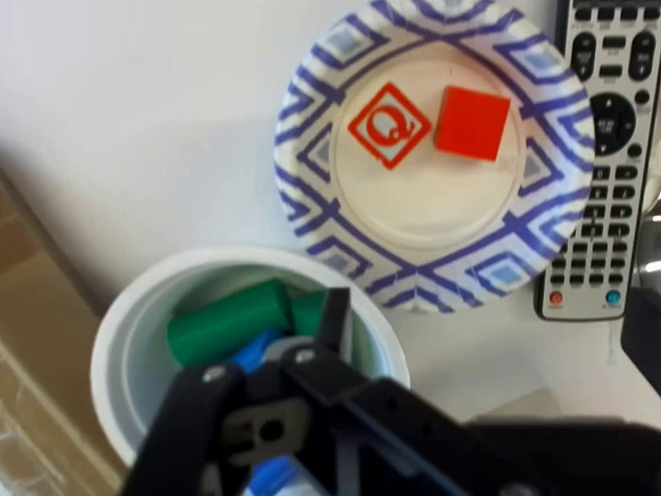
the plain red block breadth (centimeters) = 3.2
